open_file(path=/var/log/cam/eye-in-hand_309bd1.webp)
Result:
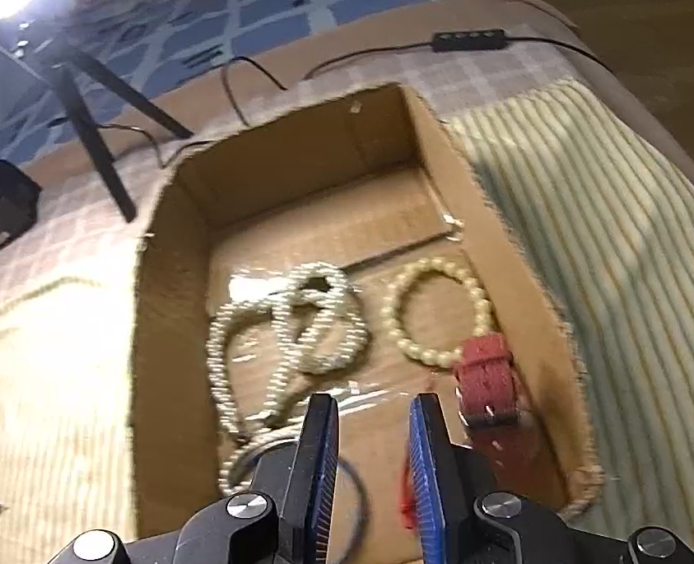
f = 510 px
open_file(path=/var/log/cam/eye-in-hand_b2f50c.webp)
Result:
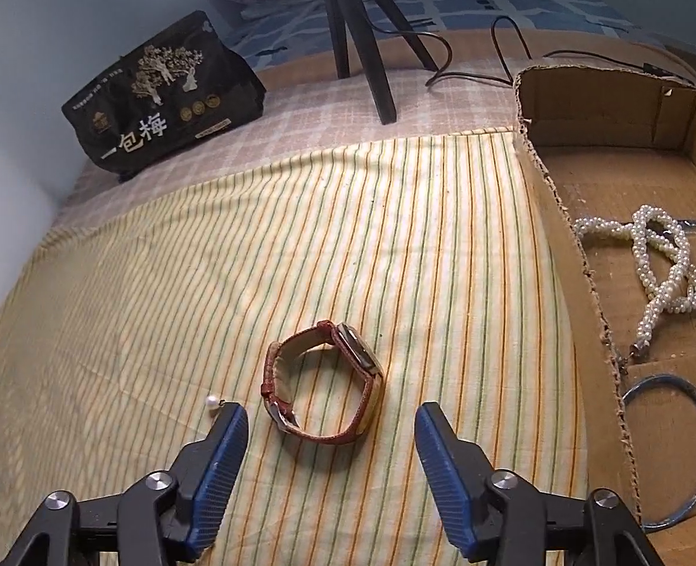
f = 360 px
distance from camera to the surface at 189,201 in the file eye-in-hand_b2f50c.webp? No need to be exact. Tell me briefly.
The depth is 12 inches.
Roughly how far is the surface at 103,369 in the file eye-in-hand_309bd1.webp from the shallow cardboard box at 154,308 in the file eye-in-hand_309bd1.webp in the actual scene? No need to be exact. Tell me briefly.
They're about 4 inches apart.
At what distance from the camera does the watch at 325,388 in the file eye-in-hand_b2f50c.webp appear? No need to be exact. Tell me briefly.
7 inches or so.
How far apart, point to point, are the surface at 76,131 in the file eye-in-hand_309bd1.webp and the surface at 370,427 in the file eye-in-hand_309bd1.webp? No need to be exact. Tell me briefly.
It's about 14 inches.
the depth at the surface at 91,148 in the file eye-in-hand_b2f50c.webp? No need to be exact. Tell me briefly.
Close to 14 inches.
